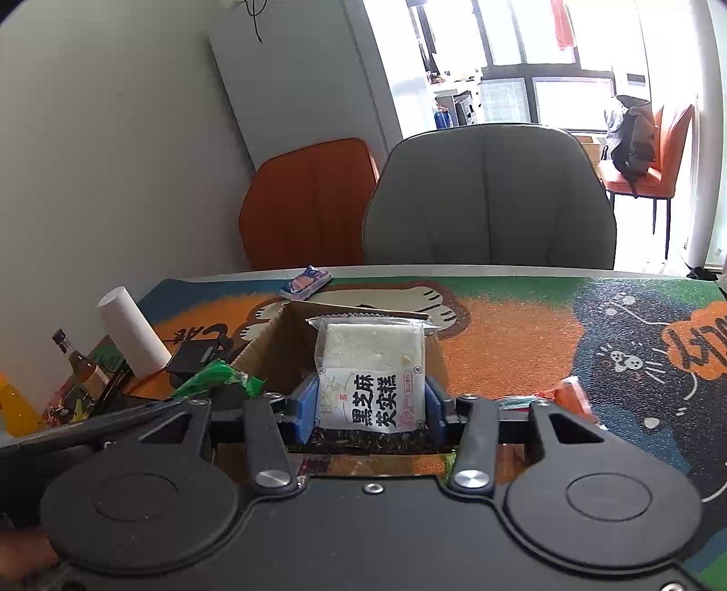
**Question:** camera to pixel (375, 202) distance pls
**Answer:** 61.0 centimetres

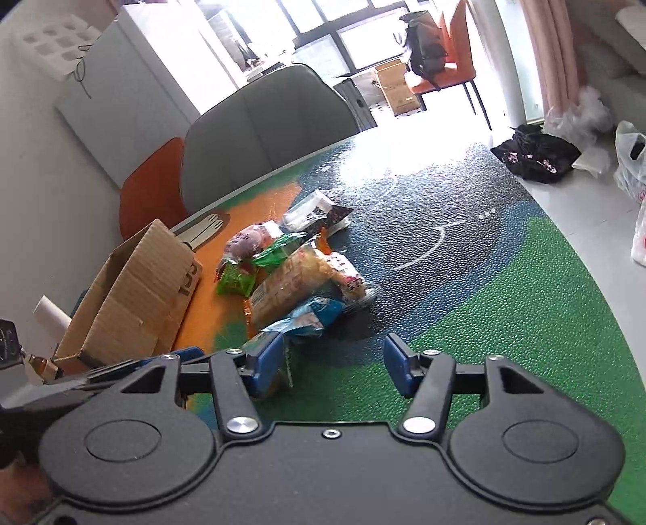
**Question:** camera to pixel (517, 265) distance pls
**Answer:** 18.4 centimetres

